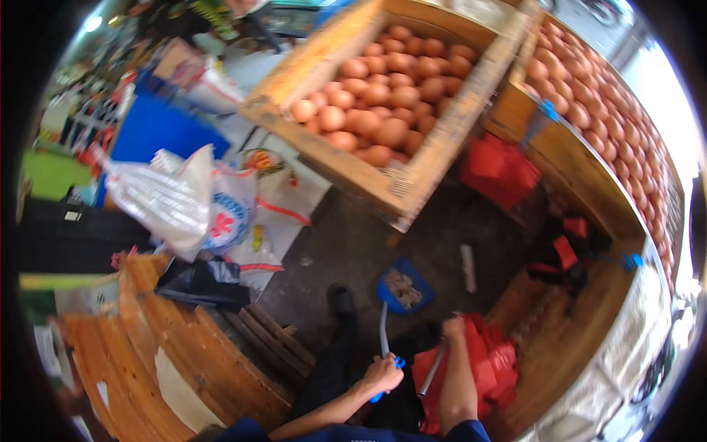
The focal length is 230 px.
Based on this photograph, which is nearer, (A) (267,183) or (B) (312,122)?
(B) (312,122)

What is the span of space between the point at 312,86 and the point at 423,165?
0.975ft

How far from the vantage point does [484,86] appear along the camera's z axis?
252 mm

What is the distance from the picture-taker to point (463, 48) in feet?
1.058

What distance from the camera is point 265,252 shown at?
1133 millimetres

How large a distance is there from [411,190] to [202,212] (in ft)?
2.309

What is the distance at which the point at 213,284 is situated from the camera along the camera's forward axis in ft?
2.995

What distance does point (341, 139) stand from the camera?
14.61 inches

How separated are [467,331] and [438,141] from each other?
0.562 metres

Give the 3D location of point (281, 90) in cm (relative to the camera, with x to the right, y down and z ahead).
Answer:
(-14.3, -24.5, 32.7)

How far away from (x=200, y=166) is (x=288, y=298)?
92.2cm

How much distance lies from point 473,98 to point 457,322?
1.835 feet

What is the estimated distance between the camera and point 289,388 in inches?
42.89

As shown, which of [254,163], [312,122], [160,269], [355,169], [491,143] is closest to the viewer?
[355,169]

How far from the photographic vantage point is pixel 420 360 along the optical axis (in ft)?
2.080

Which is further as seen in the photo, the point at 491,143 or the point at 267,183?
the point at 267,183

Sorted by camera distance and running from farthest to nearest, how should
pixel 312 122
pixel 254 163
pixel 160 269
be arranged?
pixel 254 163 → pixel 160 269 → pixel 312 122

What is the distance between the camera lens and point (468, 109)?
0.249 m

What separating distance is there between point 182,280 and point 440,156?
1.038 meters

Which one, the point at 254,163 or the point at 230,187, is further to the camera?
the point at 254,163

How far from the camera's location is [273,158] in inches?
36.54

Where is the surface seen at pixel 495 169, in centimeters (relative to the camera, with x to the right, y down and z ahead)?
(33.5, -15.0, 48.2)

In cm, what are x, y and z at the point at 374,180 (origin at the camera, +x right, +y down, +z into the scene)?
(1.4, -5.6, 26.0)
